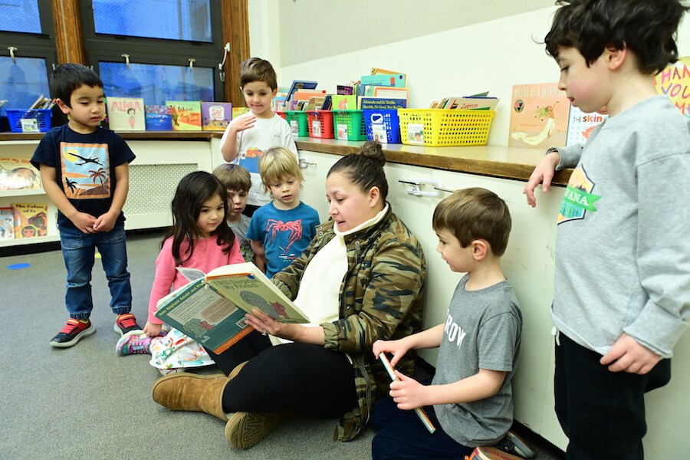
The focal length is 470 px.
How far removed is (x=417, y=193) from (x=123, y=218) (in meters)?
1.32

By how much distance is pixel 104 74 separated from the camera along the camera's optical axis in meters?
3.58

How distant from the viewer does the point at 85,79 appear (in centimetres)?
175

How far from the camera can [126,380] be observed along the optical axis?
5.37 feet

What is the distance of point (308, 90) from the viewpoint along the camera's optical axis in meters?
2.66

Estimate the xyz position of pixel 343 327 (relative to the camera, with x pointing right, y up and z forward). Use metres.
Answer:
(0.00, -0.26, 1.25)

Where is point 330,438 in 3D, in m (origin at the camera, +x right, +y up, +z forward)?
(-0.04, -0.59, 1.32)

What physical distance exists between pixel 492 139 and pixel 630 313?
1250 mm

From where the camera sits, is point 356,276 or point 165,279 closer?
point 356,276

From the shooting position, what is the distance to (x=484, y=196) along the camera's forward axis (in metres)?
1.10

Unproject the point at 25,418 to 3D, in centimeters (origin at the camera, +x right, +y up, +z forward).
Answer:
(-96, -57, 142)

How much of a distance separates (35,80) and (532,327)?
372 cm

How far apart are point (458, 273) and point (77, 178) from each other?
149 centimetres

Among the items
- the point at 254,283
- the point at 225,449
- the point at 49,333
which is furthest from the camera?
the point at 49,333

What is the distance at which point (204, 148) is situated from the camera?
11.5ft

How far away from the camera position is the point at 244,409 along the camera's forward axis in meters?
1.26

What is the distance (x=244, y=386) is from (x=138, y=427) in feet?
1.27

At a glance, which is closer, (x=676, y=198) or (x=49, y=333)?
(x=676, y=198)

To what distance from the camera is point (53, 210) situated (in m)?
3.17

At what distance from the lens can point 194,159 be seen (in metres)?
3.49

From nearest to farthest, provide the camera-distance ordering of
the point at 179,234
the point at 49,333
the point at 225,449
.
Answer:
the point at 225,449 → the point at 179,234 → the point at 49,333

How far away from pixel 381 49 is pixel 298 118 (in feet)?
1.89

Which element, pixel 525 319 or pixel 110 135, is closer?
pixel 525 319
